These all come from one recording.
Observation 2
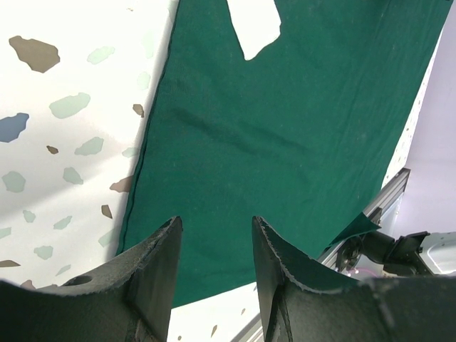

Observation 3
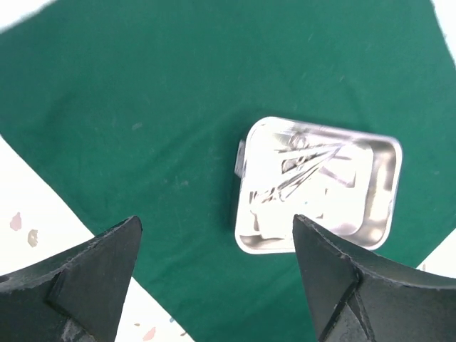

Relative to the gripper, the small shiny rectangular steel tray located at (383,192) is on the right.
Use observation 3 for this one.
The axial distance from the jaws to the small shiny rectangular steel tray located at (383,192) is 170 millimetres.
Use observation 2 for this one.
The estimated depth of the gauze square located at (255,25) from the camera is 212 millimetres.
